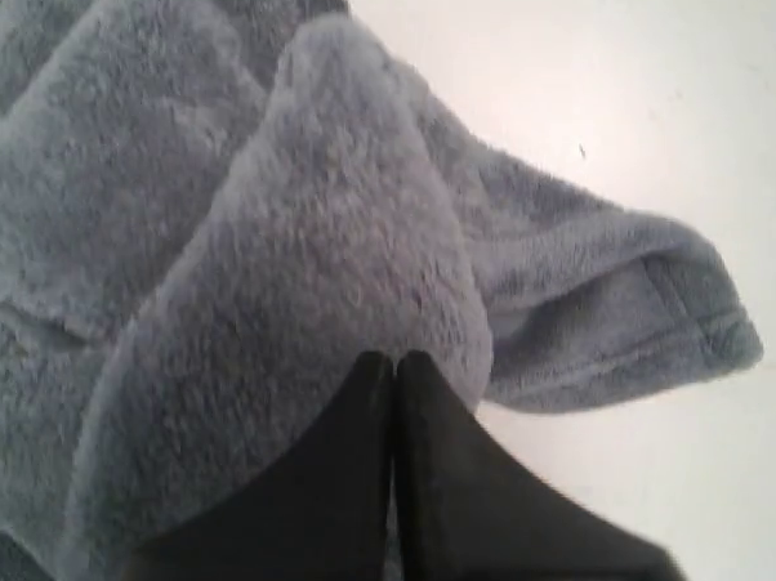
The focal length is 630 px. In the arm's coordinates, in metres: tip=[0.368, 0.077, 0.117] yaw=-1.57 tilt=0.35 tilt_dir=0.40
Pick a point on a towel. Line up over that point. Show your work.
Towel: pixel (232, 202)
Spot straight below the gripper: (429, 330)
Offset right in the image ≈ -0.038 m
Offset up in the image ≈ 0.043 m
Image right, in the arm's axes = (cos(yaw), sin(yaw)) = (cos(-1.57), sin(-1.57)) = (0.001, -1.000)
Image up, in the arm's axes = (-sin(yaw), cos(yaw)) = (1.000, 0.001)
Move = offset right · image right + offset up · image up = -0.038 · (0.001, -1.000) + 0.043 · (1.000, 0.001) = (0.043, 0.038) m
New position = tip + move = (0.368, 0.077) + (0.043, 0.038) = (0.411, 0.115) m
Length of the move = √(0.043² + 0.038²) = 0.057 m
Lined up before the move (within 0.02 m)? 0.057 ≥ 0.02, so no
